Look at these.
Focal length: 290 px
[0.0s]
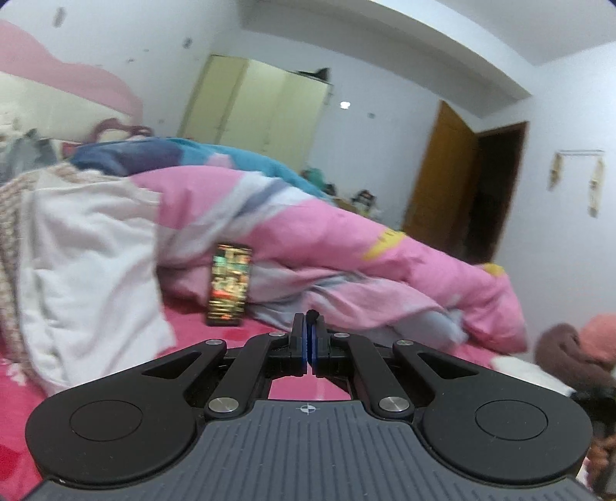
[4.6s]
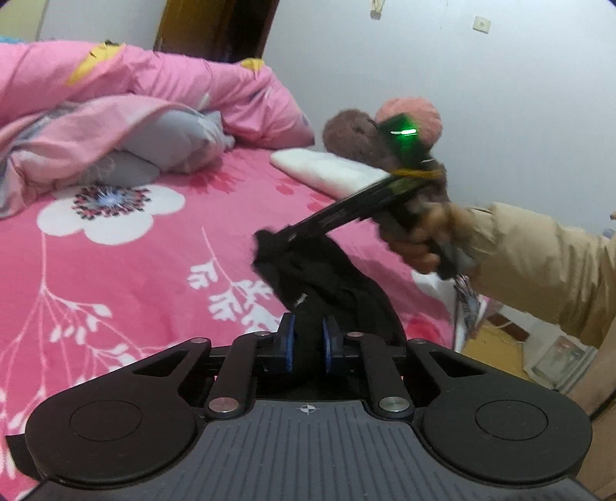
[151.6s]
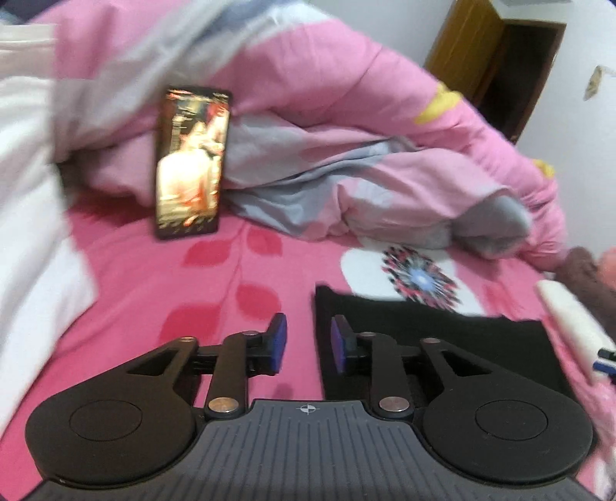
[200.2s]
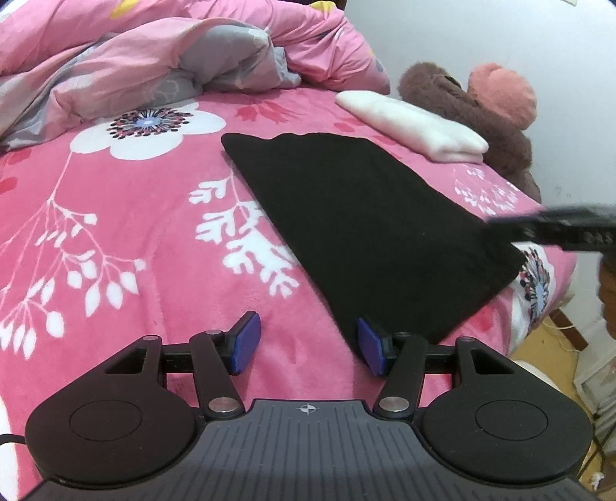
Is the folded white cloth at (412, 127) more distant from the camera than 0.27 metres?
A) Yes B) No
A
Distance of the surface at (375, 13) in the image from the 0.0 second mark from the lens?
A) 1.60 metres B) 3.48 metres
A
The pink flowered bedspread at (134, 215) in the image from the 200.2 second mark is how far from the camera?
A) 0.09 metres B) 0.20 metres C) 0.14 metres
B
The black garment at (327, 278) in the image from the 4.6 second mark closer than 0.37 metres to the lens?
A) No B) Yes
B
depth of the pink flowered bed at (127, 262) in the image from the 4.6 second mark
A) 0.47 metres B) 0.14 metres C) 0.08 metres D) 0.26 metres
D
